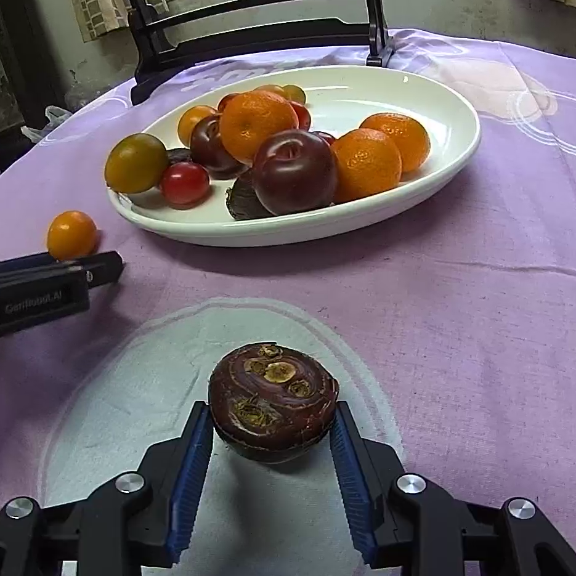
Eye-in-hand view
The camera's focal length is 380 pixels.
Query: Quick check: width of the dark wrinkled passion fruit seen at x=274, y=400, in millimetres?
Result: 39 mm or so.
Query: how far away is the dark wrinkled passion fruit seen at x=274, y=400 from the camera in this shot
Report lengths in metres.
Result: The dark wrinkled passion fruit seen at x=274, y=400 sits about 0.109 m away.
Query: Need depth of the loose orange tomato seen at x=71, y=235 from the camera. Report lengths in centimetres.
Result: That's 21.9 cm.
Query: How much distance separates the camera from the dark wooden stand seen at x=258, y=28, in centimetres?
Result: That's 40.2 cm.
